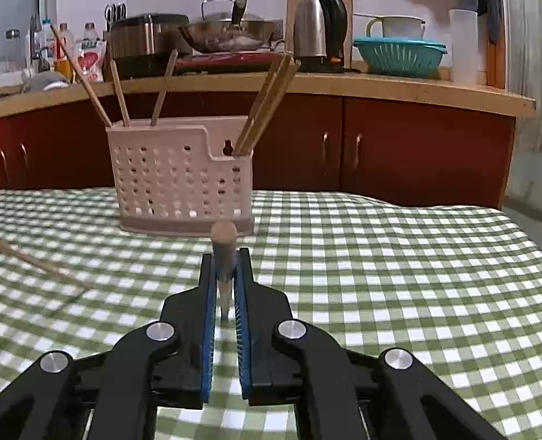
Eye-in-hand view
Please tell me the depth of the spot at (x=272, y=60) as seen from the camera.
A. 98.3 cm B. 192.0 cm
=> A
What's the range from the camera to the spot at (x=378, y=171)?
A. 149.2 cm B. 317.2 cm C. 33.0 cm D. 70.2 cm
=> D
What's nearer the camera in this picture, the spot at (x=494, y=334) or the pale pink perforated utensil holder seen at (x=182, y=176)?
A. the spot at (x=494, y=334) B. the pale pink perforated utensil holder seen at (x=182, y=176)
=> A
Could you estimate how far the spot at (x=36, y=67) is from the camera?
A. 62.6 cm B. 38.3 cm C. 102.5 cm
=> C
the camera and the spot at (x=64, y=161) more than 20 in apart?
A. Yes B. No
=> A
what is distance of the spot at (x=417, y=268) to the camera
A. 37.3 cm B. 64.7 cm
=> A
